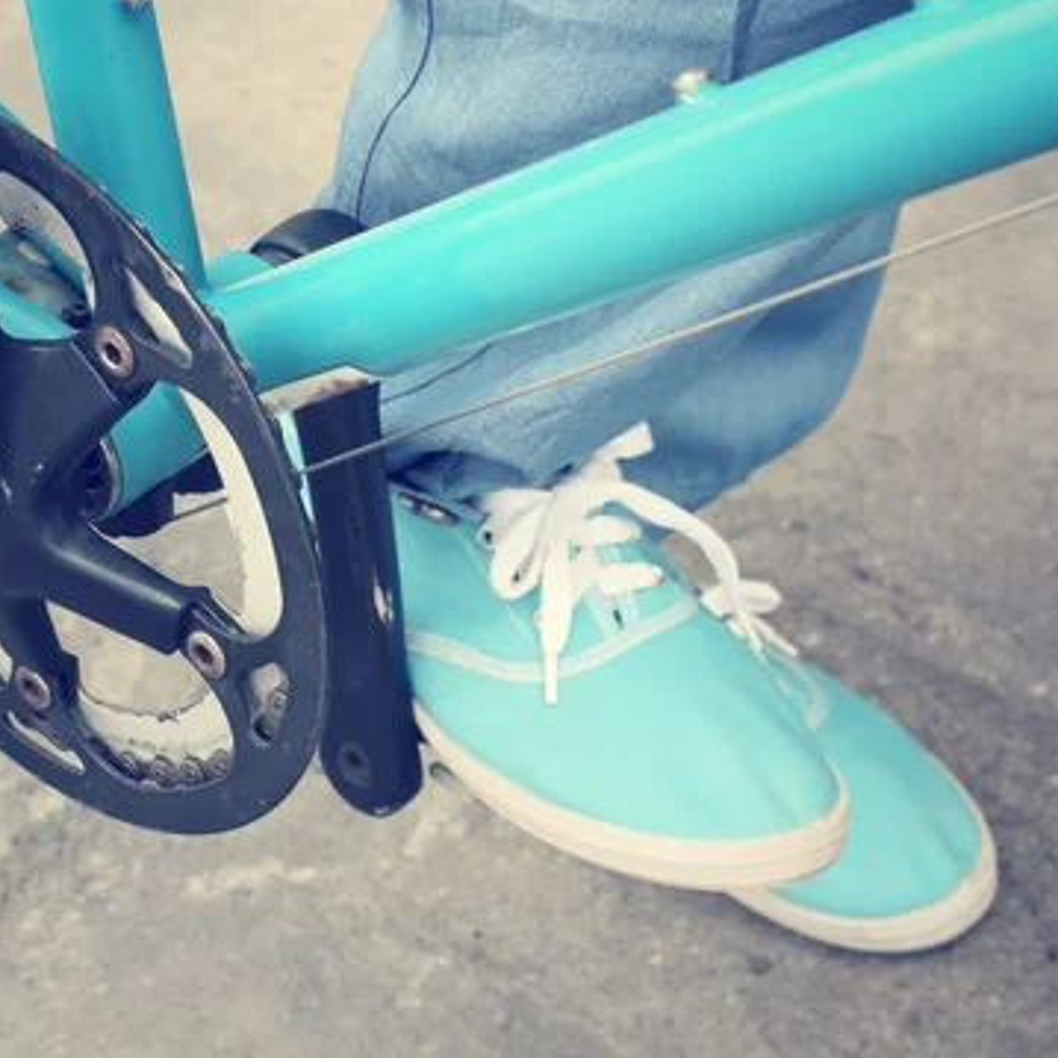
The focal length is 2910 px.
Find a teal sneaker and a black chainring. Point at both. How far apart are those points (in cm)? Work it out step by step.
Teal sneaker: at (605, 688), depth ≈ 86.4 cm
Black chainring: at (45, 505), depth ≈ 74.8 cm
Difference across the image ≈ 16.2 cm
Depth difference = 86.4 − 74.8 = 11.6 cm
Total distance = √(difference across the image² + depth difference²) = √(16.2² + 11.6²) = 19.9 cm
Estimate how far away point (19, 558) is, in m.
0.755
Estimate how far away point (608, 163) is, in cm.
68.0
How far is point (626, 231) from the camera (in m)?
0.679
